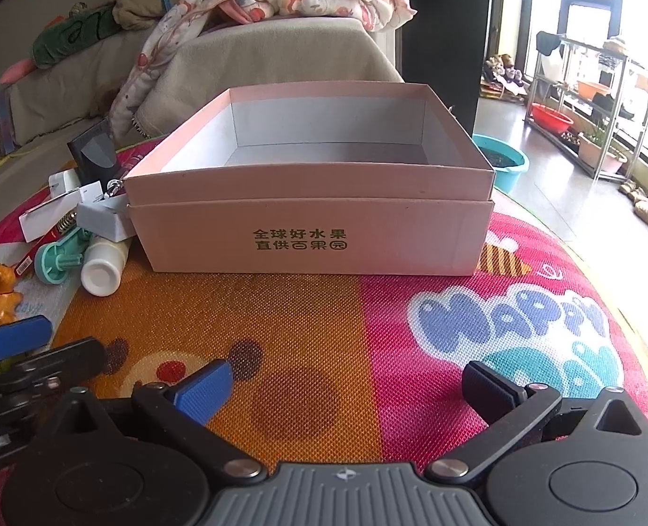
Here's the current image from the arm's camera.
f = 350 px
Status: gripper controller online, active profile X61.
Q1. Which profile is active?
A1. The active profile is X61.

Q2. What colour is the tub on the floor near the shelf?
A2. Light blue

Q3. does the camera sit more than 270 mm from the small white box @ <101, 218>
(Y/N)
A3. N

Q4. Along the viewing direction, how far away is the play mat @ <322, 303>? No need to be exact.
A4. The depth at the play mat @ <322, 303> is 186 mm.

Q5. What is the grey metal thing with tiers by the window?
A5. It is a shelf rack holding pots and other items.

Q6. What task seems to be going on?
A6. The gripper seems to be getting ready to move small items to or from an open box.

